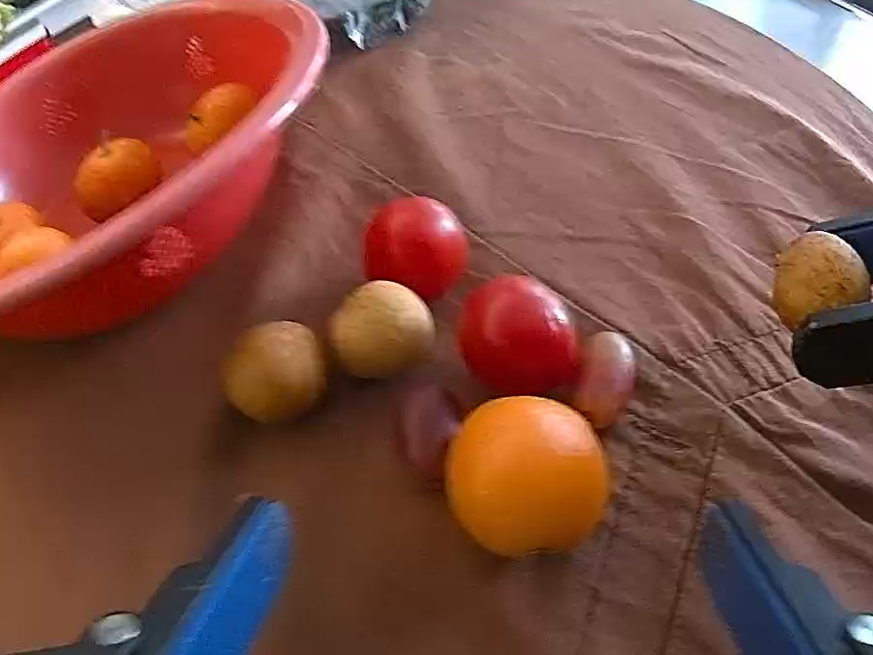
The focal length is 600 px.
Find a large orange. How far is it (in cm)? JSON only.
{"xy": [523, 462], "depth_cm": 11.8}
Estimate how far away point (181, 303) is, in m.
0.180
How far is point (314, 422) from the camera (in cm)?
15.4
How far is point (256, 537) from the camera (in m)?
0.093
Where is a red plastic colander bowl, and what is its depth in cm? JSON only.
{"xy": [132, 78], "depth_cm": 22.5}
